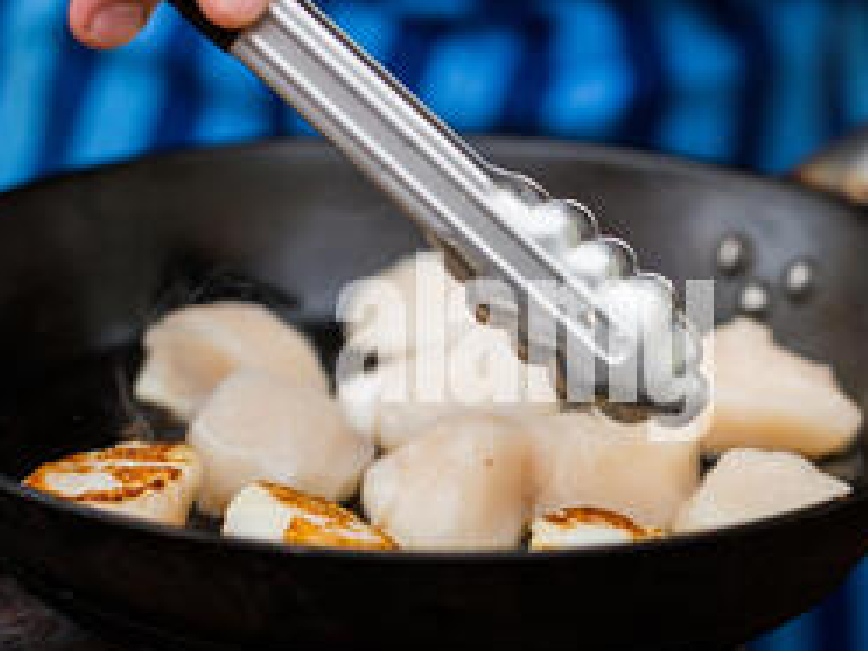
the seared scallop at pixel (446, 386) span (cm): 5.3
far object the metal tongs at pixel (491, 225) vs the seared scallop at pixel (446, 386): seared scallop
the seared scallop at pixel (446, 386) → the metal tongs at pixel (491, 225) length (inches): 4.3
